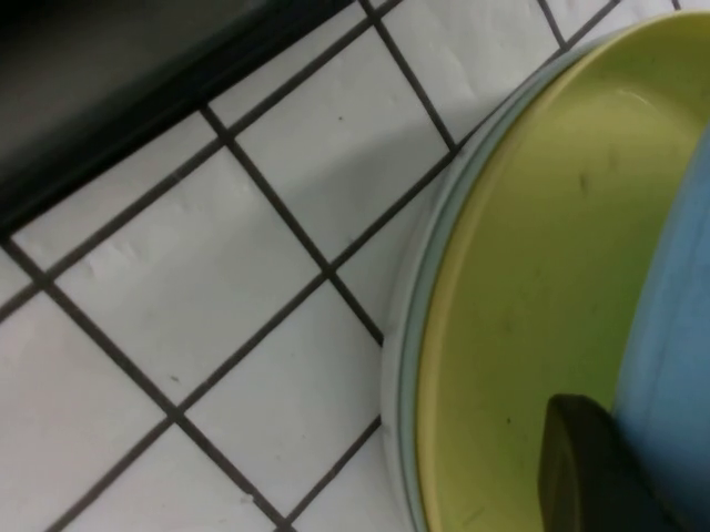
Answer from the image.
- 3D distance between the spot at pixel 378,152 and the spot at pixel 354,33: 3.4 centimeters.
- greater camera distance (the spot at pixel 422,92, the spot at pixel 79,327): The spot at pixel 422,92.
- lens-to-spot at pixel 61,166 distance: 15.9 centimeters.
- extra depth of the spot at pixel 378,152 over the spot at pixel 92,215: 3.8 centimeters.
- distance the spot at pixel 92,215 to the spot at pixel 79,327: 2.7 centimeters.
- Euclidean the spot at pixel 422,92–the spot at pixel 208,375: 10.6 centimeters.
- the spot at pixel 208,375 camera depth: 17.6 centimeters.
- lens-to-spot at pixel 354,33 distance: 19.6 centimeters.
